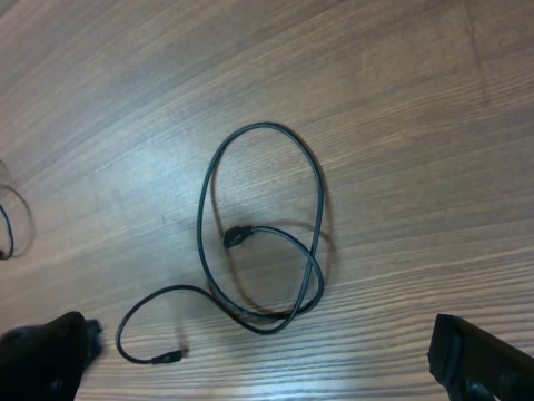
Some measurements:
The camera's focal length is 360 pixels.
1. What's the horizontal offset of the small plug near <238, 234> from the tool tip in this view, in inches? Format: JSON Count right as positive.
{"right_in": -1.3}
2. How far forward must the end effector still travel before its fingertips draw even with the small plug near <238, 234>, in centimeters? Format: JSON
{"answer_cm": 29.4}
